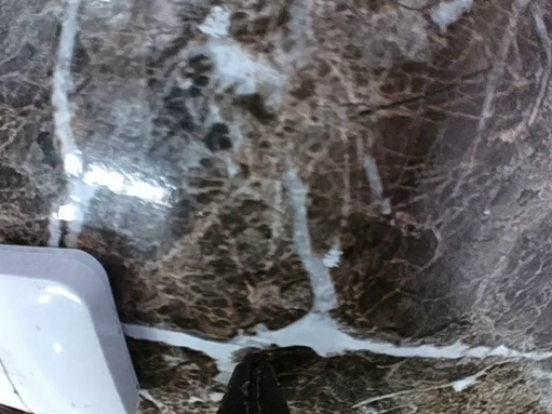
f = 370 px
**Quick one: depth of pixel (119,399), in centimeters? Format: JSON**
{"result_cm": 8.1}

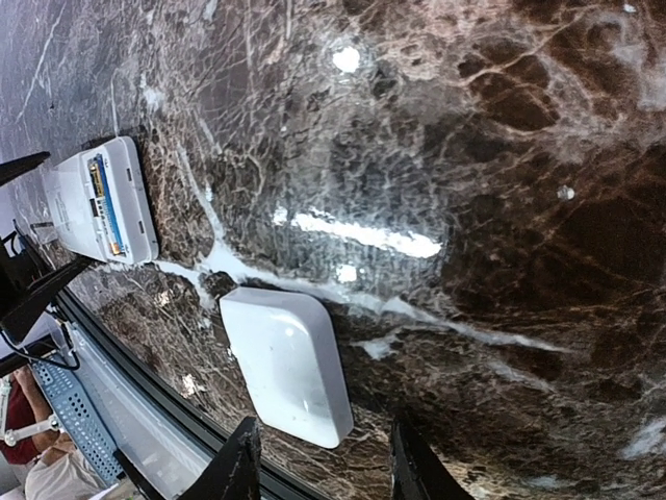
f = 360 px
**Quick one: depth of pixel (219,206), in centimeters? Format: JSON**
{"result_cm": 10.9}

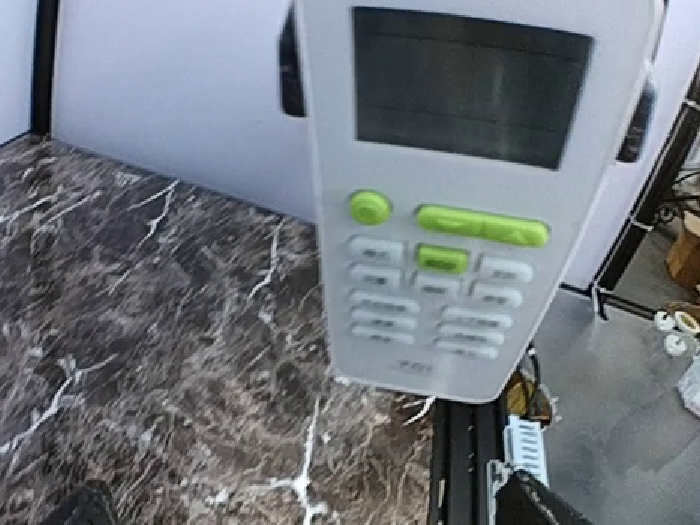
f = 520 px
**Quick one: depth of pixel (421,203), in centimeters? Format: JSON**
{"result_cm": 9.5}

